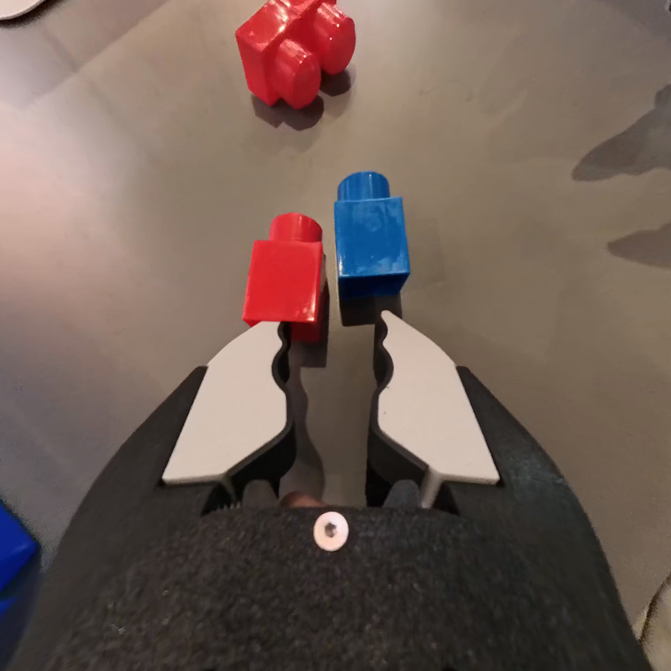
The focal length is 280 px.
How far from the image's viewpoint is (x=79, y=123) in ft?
0.59

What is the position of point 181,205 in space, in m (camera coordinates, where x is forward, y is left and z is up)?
(0.167, 0.091, 0.077)

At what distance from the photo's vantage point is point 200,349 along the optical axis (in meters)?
0.15

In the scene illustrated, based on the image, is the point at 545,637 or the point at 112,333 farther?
the point at 112,333

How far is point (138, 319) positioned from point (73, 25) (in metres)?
0.22

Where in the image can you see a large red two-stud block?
(294,54)

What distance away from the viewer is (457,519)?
0.167 ft

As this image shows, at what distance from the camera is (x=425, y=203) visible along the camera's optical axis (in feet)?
0.53

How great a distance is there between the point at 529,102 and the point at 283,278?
190 mm

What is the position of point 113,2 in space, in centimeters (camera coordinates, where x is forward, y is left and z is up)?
(19.9, 15.7, 23.6)

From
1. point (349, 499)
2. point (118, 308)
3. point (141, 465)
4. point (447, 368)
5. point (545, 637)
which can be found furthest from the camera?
point (118, 308)

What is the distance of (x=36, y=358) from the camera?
0.498ft

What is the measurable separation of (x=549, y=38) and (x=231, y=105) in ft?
0.68

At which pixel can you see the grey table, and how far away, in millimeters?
(145, 217), 166 millimeters

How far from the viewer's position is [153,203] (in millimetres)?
168

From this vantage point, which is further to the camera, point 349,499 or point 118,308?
point 118,308

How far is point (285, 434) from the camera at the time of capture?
0.231 feet

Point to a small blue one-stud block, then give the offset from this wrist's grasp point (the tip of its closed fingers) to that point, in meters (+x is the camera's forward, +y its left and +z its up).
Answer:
(370, 243), offset (-0.020, -0.016, 0.031)

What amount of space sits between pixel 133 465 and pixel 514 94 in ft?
0.85

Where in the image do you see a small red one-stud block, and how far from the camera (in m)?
(283, 279), 0.120 m

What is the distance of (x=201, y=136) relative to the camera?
0.576 feet
